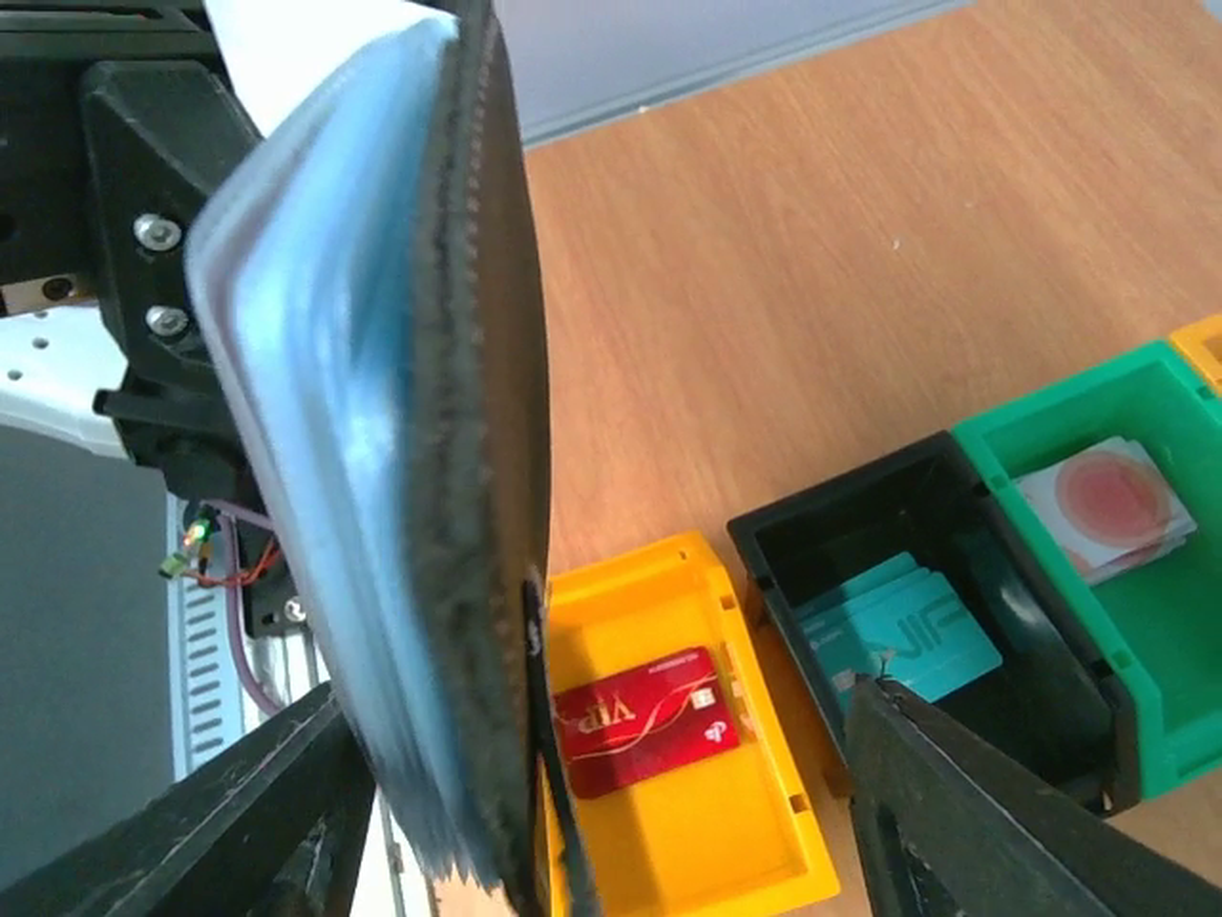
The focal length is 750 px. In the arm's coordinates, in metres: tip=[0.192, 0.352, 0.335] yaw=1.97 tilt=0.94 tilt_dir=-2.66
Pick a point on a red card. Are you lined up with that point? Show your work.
Red card: pixel (655, 717)
Going straight down, the gripper lands at: (683, 814)
Gap right in the picture ≈ -0.012 m
Gap up in the picture ≈ 0.046 m
Picture right, in the arm's axes = (cos(yaw), sin(yaw)) = (cos(1.97), sin(1.97)) = (-0.389, 0.921)
Picture up, in the arm's axes = (-sin(yaw), cos(yaw)) = (-0.921, -0.389)
Move = gap right × picture right + gap up × picture up = -0.012 × (-0.389, 0.921) + 0.046 × (-0.921, -0.389) = (-0.038, -0.029) m
New position = tip + move = (0.192, 0.352) + (-0.038, -0.029) = (0.154, 0.323) m
Distance to move = √((-0.038)² + (-0.029)²) = 0.048 m
Lined up (within 0.02 m)? 0.048 ≥ 0.02, so no
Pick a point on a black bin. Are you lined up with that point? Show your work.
Black bin: pixel (1054, 707)
Going straight down, the gripper lands at: (683, 814)
Gap right in the picture ≈ 0.178 m
Gap up in the picture ≈ 0.043 m
Picture right, in the arm's axes = (cos(yaw), sin(yaw)) = (cos(1.97), sin(1.97)) = (-0.389, 0.921)
Picture up, in the arm's axes = (-sin(yaw), cos(yaw)) = (-0.921, -0.389)
Move = gap right × picture right + gap up × picture up = 0.178 × (-0.389, 0.921) + 0.043 × (-0.921, -0.389) = (-0.109, 0.147) m
New position = tip + move = (0.192, 0.352) + (-0.109, 0.147) = (0.083, 0.499) m
Distance to move = √((-0.109)² + 0.147²) = 0.183 m
Lined up (within 0.02 m)? 0.183 ≥ 0.02, so no
